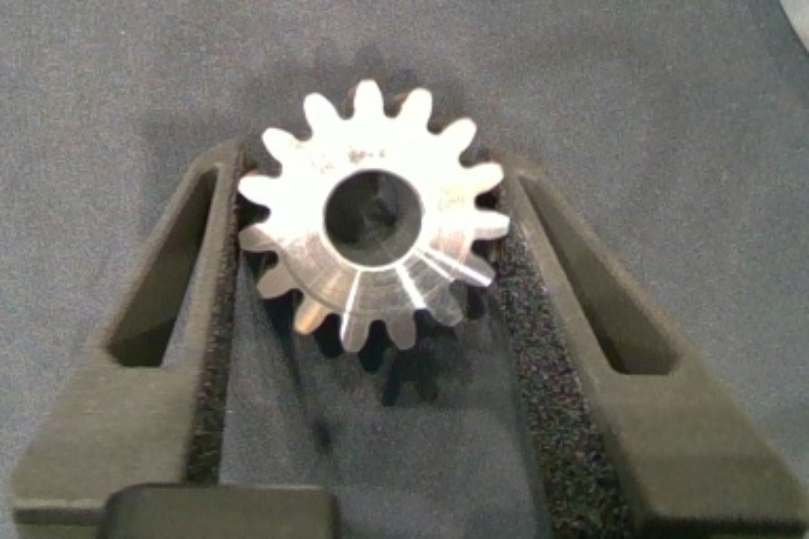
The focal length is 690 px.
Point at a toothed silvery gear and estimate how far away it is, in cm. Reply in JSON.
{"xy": [373, 226], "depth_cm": 11.9}
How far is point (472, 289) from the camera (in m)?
0.128
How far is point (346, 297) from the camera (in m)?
0.110
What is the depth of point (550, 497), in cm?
8.8
